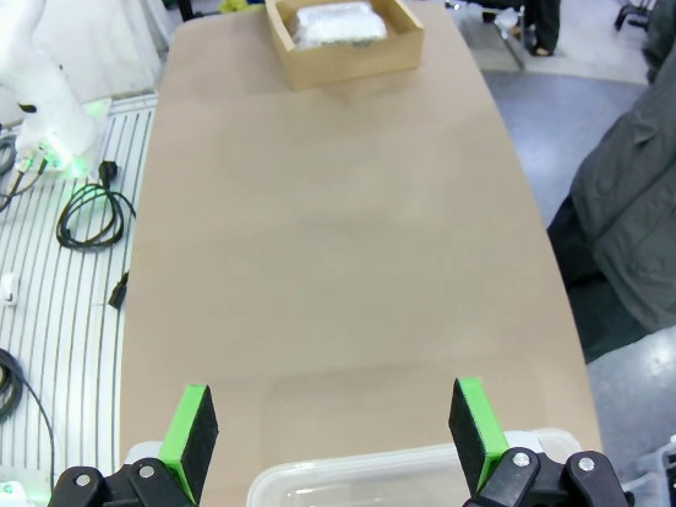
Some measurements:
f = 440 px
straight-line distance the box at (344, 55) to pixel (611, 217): 52.4 cm
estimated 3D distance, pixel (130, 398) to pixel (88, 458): 21.4 cm
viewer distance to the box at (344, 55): 70.3 cm
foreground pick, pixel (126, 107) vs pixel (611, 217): pixel (611, 217)
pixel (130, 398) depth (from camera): 49.3 cm
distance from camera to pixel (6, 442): 56.7 cm
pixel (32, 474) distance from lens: 54.1 cm
